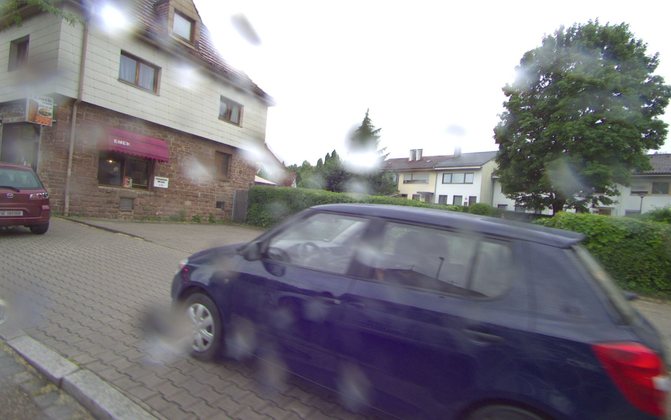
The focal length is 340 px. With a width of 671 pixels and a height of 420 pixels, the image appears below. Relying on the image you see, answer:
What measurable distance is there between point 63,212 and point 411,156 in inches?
1797

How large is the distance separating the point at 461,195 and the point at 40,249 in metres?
40.9

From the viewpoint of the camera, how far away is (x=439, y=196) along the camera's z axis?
43898mm

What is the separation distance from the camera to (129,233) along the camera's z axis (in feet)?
29.3

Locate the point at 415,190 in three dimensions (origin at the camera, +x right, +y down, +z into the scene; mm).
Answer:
(10606, -3796, 46424)

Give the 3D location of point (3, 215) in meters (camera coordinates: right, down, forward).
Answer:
(-6.79, -0.08, 7.02)

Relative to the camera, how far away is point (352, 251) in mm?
3662

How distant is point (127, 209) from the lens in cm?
1333

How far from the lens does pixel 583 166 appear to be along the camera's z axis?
25150 millimetres

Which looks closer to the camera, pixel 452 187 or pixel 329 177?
pixel 329 177

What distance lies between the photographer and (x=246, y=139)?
59.5 ft

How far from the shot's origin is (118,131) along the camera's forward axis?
12.4 meters

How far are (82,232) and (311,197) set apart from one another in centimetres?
859

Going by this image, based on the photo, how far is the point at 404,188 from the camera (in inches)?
1882

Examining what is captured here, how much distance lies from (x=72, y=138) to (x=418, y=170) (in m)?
40.3

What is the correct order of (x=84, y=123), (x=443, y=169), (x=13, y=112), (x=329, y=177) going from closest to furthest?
(x=84, y=123)
(x=13, y=112)
(x=329, y=177)
(x=443, y=169)

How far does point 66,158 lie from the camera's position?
11476 millimetres

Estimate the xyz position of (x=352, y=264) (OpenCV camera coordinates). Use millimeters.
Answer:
(170, 466, 3701)

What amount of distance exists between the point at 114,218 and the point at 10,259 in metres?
6.34

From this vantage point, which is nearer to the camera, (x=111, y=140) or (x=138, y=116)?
(x=111, y=140)

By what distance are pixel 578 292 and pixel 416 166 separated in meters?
46.5

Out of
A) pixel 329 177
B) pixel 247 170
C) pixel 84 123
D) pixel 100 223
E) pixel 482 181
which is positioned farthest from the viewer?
pixel 482 181
